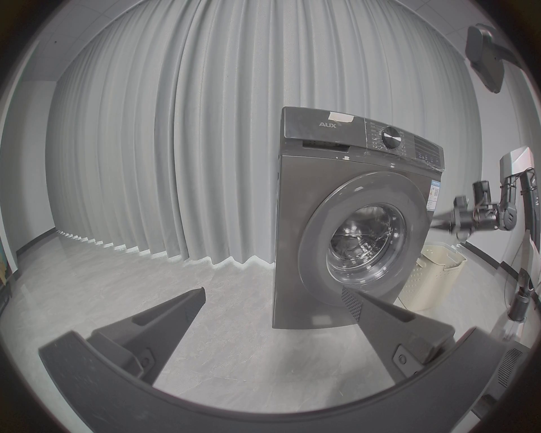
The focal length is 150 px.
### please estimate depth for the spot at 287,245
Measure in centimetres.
41.7

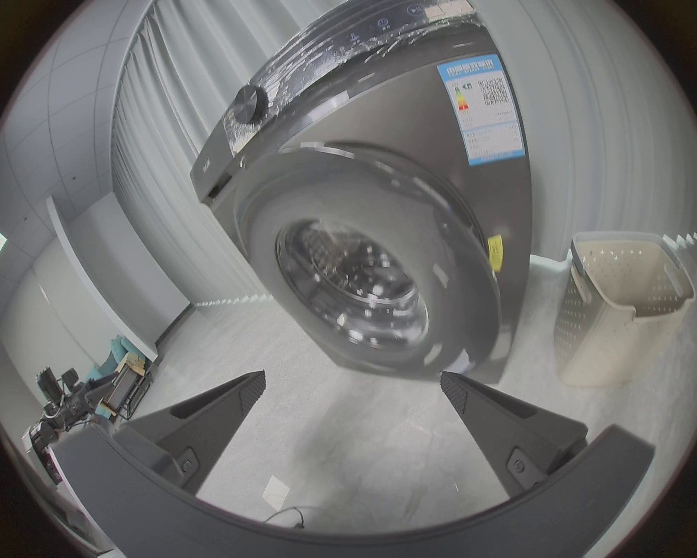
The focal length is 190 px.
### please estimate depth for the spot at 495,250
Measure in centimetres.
21.4

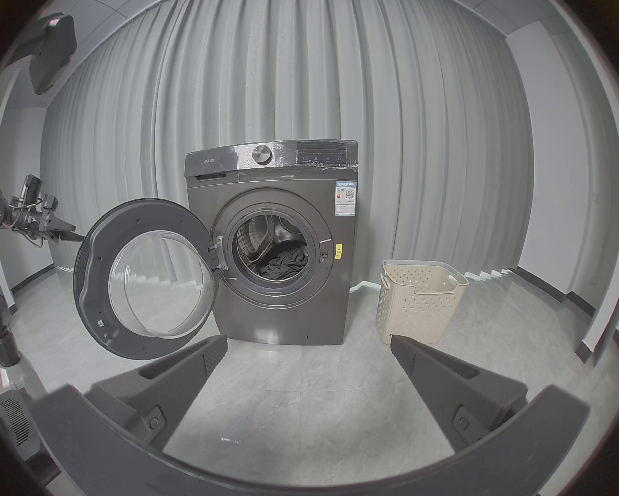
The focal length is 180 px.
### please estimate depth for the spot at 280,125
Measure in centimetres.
93.2

